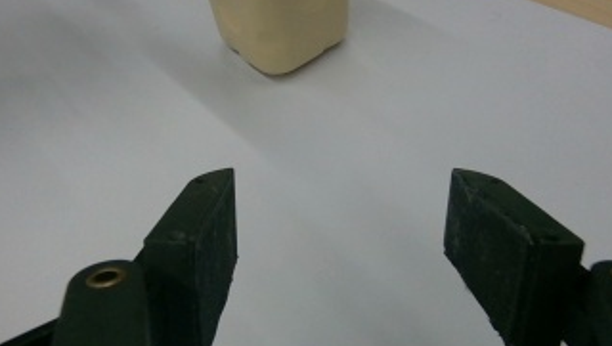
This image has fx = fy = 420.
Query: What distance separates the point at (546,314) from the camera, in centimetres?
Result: About 7.3 centimetres
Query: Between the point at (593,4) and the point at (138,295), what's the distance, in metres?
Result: About 0.434 metres
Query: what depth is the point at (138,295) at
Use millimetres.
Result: About 64 millimetres
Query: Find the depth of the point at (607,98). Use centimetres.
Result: About 26.2 centimetres
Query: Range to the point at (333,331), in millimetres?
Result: About 194 millimetres
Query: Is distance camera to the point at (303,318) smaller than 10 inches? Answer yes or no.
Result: Yes
